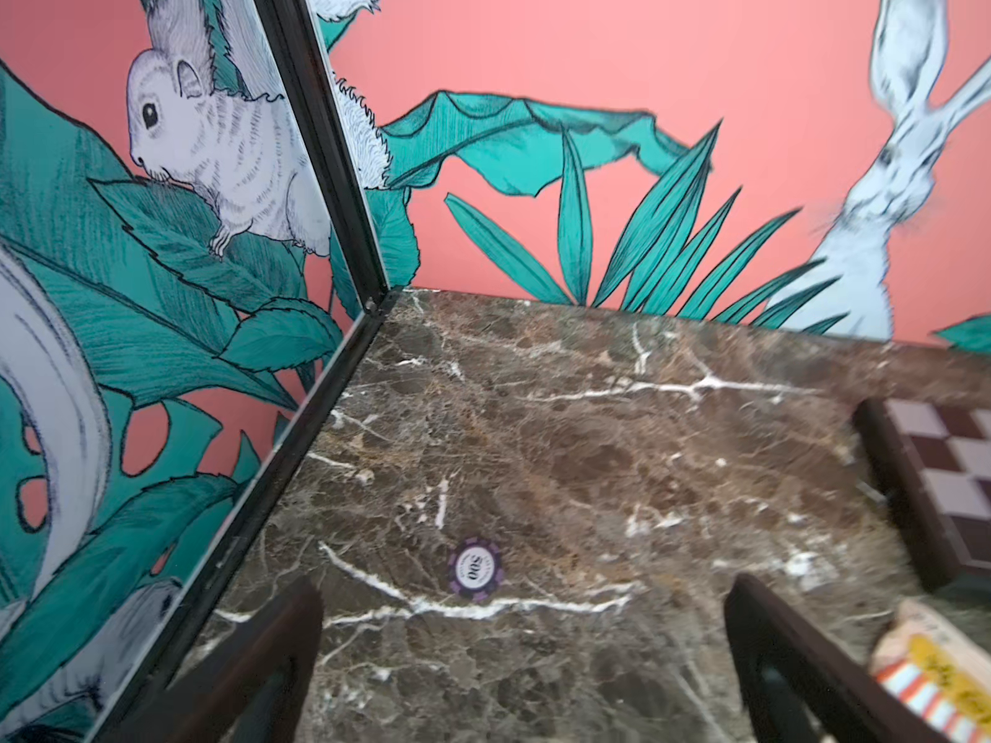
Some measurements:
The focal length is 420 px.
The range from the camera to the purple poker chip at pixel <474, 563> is 30.1cm.
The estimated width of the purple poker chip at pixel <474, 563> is 3.8cm.
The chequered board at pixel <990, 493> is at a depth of 29.6cm.
